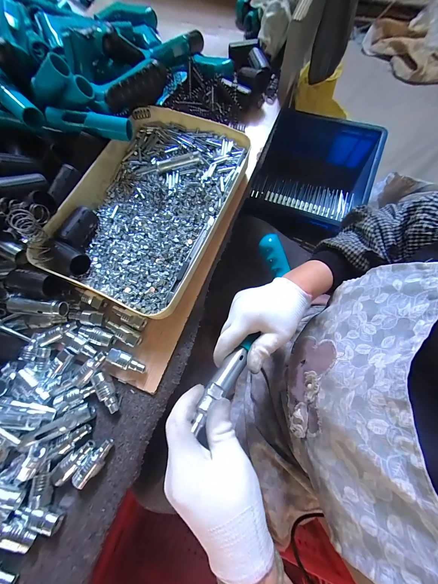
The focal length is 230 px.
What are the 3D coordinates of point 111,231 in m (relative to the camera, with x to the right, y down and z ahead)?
(-0.171, -0.096, 0.362)

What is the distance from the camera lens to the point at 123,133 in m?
0.355

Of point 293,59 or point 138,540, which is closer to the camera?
point 293,59

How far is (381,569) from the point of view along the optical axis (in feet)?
0.508

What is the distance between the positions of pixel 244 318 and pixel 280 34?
550 millimetres

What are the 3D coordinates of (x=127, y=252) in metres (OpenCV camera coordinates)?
(-0.134, -0.058, 0.335)

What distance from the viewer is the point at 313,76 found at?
67.2 centimetres

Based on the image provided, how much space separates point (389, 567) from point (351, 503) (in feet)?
0.109

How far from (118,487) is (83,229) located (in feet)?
1.137

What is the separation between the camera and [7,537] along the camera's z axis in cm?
24.5

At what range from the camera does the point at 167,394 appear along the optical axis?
0.309 metres

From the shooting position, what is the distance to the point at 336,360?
22.8 cm

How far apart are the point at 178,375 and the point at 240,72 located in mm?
554

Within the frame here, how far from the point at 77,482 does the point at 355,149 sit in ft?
3.028

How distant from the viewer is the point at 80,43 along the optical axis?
1.244 feet

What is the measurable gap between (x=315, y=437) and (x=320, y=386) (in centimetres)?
4.6

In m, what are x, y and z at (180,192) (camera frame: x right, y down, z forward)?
(-0.061, -0.157, 0.361)

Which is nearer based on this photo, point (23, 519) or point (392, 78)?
point (23, 519)

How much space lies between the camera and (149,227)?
351 millimetres

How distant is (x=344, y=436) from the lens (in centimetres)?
18.4

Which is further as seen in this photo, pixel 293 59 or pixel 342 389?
pixel 293 59

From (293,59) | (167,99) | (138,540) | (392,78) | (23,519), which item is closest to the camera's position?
(23,519)

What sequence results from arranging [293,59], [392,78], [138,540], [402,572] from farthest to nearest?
[392,78] → [138,540] → [293,59] → [402,572]
